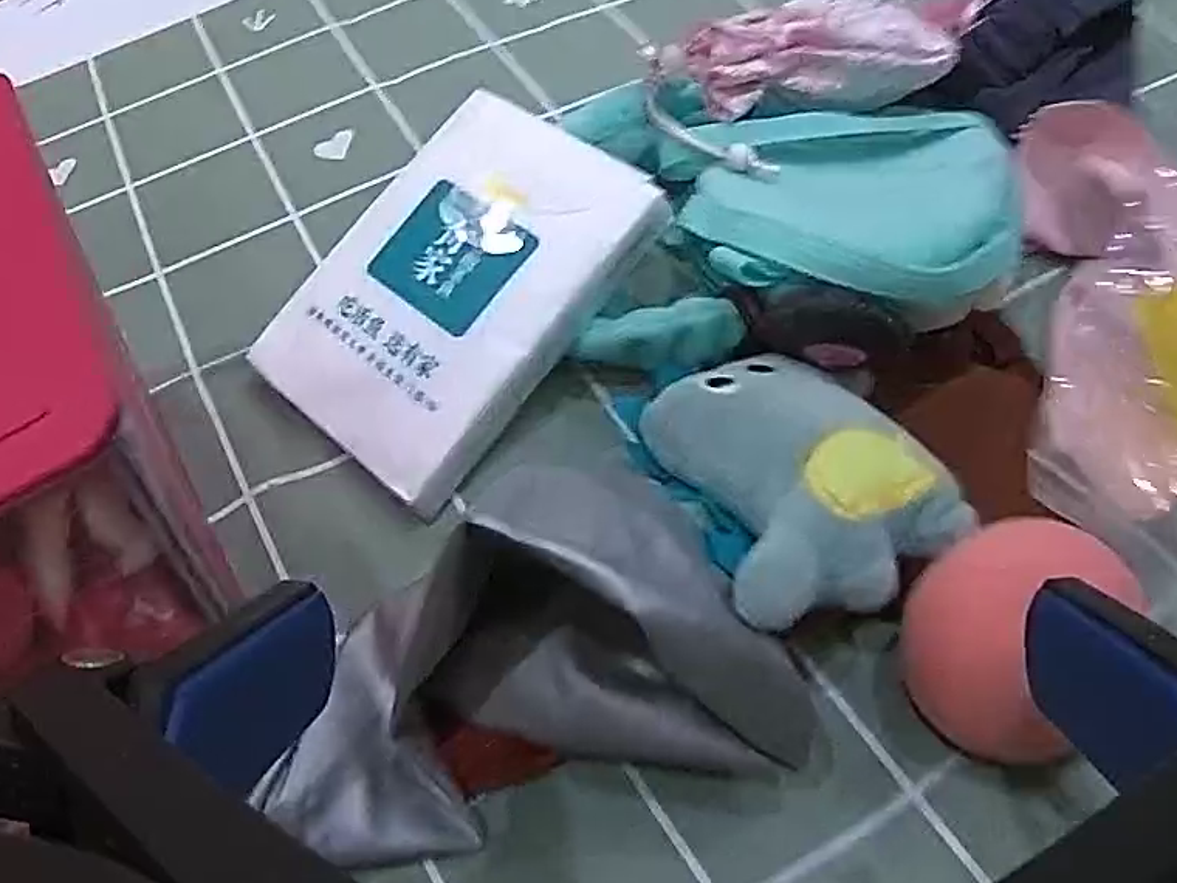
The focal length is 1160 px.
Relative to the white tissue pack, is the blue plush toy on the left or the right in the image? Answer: Right
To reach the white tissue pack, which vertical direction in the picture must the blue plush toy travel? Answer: Up
